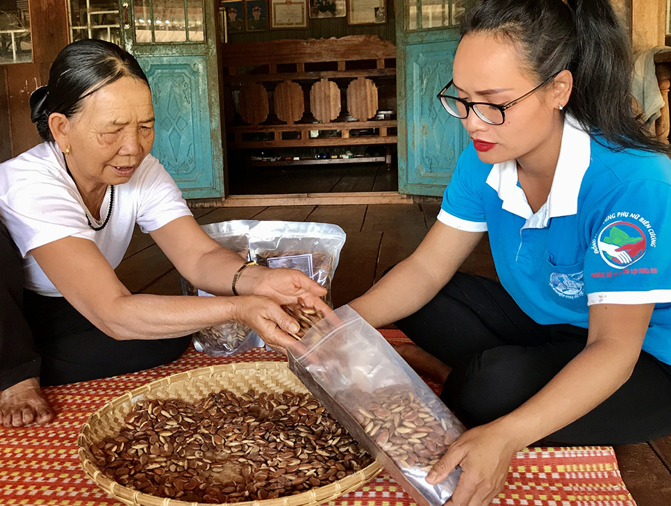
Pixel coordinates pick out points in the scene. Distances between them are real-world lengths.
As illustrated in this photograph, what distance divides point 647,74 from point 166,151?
10.2 ft

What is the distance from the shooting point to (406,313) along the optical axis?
4.74ft

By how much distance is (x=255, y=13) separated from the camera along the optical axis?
9197 mm

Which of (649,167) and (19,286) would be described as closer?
(649,167)

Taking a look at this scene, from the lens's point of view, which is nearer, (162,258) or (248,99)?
(162,258)

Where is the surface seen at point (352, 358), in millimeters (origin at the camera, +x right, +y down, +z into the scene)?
(28, 175, 1109)

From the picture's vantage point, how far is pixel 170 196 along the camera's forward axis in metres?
1.67

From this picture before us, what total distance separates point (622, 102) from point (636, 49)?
2.82 meters

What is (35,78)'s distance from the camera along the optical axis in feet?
19.9

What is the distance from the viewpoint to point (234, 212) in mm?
4499

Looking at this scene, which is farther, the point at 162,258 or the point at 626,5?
the point at 626,5

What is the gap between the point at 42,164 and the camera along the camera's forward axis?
1.44 meters

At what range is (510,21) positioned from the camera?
1.06 m

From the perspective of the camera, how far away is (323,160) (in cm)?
671

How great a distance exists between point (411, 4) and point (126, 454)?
3868 millimetres

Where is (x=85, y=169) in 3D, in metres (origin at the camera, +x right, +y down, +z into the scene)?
(-0.56, -0.19, 1.45)

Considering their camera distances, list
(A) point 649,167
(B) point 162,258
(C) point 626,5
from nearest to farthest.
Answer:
(A) point 649,167 → (B) point 162,258 → (C) point 626,5

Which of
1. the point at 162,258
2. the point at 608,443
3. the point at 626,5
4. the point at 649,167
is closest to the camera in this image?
the point at 649,167

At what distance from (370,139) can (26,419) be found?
4393 millimetres

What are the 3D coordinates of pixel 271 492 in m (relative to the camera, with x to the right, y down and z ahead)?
(-0.10, 0.38, 1.06)

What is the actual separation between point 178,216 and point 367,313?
0.59 meters

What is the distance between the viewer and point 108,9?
21.3 feet

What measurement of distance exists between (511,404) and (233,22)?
898cm
